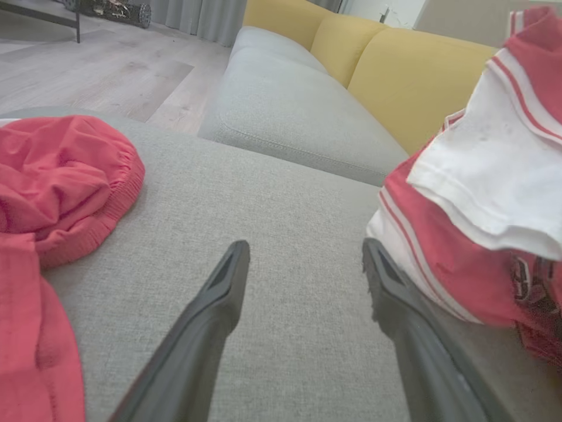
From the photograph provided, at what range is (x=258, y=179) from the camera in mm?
346

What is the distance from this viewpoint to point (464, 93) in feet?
2.323

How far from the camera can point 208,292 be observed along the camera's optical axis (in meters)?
0.081

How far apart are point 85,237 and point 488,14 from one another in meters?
1.544

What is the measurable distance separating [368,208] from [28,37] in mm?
2127

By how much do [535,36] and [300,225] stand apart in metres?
0.233

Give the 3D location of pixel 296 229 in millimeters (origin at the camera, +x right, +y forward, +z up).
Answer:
(16, 280, -18)

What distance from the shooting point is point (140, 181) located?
0.246 metres

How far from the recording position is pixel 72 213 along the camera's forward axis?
192 mm

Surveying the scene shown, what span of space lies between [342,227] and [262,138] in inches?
13.07

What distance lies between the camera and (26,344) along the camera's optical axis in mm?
136

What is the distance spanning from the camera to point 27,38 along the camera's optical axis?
1584mm

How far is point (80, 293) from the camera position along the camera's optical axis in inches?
6.89

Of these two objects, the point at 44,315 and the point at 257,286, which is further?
the point at 257,286

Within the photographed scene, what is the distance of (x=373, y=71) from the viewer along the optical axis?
1.263 metres

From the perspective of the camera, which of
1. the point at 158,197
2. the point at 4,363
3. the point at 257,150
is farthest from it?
the point at 257,150

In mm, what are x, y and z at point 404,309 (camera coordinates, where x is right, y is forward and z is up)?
(32, 72, -26)

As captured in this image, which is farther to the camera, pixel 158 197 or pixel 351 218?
pixel 351 218

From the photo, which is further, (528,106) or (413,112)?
(413,112)

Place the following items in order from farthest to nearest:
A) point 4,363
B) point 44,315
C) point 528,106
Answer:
point 528,106 → point 44,315 → point 4,363

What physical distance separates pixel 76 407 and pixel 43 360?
2.8 cm

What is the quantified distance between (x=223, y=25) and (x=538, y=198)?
3.722 metres

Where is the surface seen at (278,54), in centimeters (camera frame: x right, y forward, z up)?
(-0.7, 141.2, 75.4)
